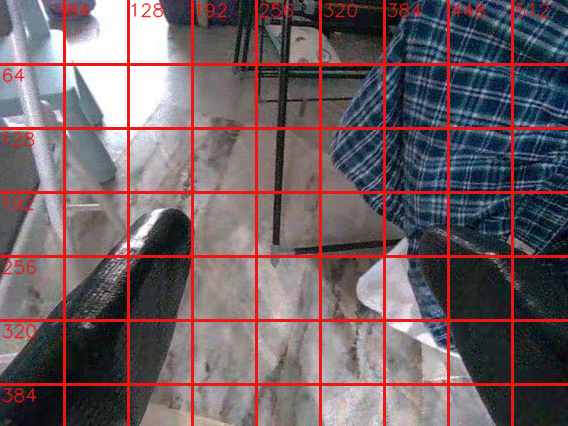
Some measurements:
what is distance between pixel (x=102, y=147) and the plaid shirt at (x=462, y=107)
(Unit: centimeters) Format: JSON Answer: {"result_cm": 86.6}
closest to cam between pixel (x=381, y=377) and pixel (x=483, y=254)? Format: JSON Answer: {"result": "pixel (x=483, y=254)"}
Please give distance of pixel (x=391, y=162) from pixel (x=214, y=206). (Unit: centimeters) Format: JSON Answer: {"result_cm": 65.3}
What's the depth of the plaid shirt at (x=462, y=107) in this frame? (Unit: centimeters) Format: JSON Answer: {"result_cm": 28.8}
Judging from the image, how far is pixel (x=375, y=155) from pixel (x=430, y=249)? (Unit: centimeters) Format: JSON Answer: {"result_cm": 32.5}
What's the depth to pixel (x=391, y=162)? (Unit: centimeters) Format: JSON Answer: {"result_cm": 39.9}
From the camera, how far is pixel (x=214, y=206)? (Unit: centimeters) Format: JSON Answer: {"result_cm": 97.2}
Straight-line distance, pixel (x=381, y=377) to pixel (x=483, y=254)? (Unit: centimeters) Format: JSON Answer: {"result_cm": 79.3}
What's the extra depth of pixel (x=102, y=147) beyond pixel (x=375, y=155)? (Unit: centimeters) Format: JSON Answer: {"result_cm": 49.4}
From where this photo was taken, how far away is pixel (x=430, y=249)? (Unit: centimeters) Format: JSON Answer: {"result_cm": 9.8}
